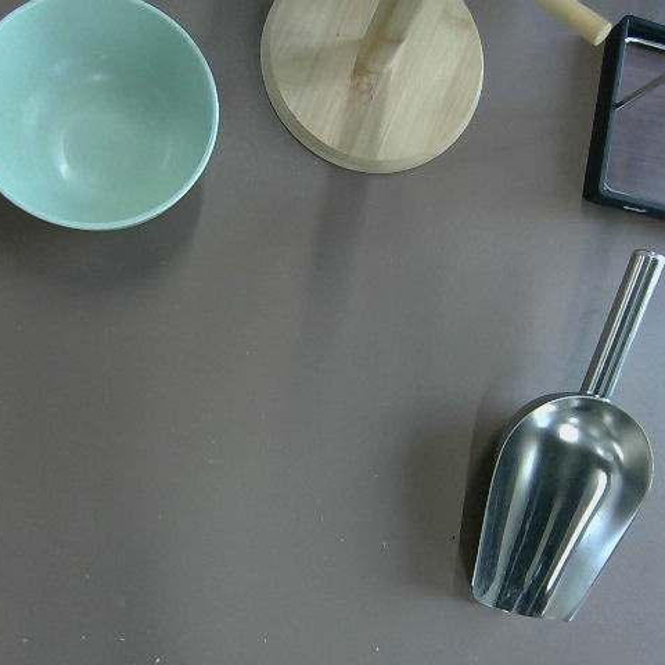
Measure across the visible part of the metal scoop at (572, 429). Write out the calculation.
Physical span ≈ 8.4 cm
Opposite edges: (517, 416), (650, 449)
Span in the image = √((650 - 517)² + (449 - 416)²) = 137 px
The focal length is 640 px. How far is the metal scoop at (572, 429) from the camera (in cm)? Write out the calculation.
Distance from the camera = focal length · physical span / span in the image = 640 · 8.4 / 137 = 39.2 cm
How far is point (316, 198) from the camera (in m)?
0.418
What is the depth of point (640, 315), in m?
0.385
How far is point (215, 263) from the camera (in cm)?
40.5
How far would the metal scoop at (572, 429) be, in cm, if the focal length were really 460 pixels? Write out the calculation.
Distance from the camera = focal length · physical span / span in the image = 460 · 8.4 / 137 = 28.2 cm
